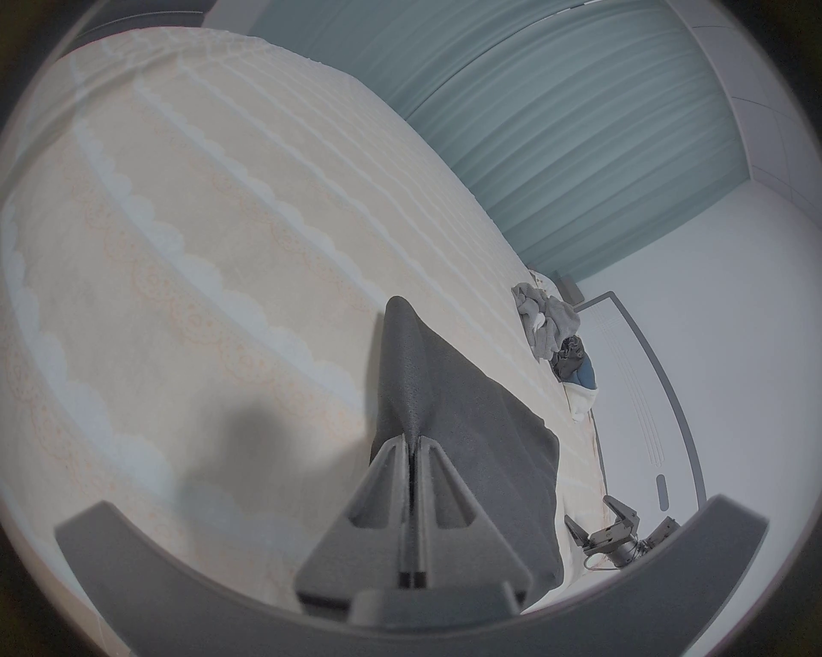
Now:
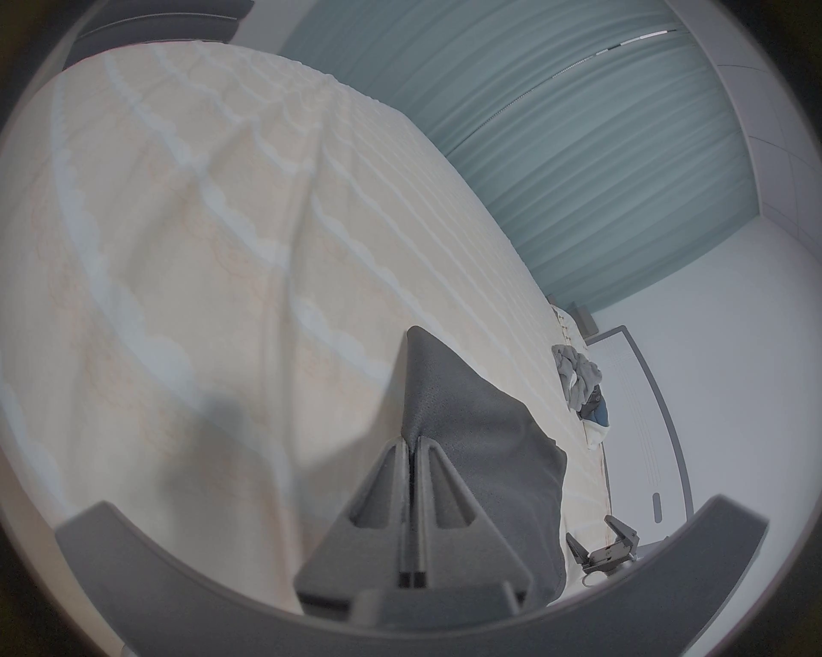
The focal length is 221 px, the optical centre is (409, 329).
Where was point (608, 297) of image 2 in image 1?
[593, 263]
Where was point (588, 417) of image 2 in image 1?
[569, 378]
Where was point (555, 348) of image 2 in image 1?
[516, 288]
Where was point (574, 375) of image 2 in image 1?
[541, 316]
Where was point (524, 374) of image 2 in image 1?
[412, 252]
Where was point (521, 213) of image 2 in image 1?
[490, 172]
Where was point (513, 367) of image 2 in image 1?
[374, 226]
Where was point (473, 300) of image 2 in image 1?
[312, 147]
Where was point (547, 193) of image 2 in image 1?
[517, 150]
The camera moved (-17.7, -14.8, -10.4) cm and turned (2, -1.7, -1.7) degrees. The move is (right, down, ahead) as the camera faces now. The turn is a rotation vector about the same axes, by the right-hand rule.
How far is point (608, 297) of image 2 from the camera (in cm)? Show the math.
In image 1: (593, 263)
Lens distortion: too large to triangulate
Estimated depth ≈ 143.8 cm
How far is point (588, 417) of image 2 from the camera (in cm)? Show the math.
In image 1: (569, 378)
Lens distortion: too large to triangulate
Estimated depth ≈ 66.5 cm
